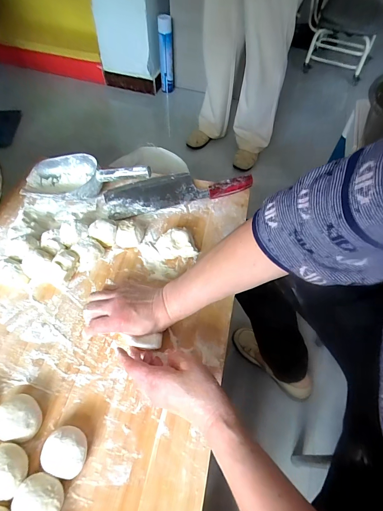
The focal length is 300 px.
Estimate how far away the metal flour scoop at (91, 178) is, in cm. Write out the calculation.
Edge pixels: (27, 176), (150, 176)
True size ≈ 25.0 cm
Size in the image = 150 - 27 = 123 px
Depth = focal length · true size / size in the image = 300 · 25.0 / 123 = 61.0 cm
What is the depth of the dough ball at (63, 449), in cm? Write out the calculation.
Edge pixels: (65, 425), (64, 480)
True size ≈ 6.7 cm
Size in the image = √((65 - 64)² + (480 - 425)²) = 55 px
Depth = focal length · true size / size in the image = 300 · 6.7 / 55 = 36.5 cm
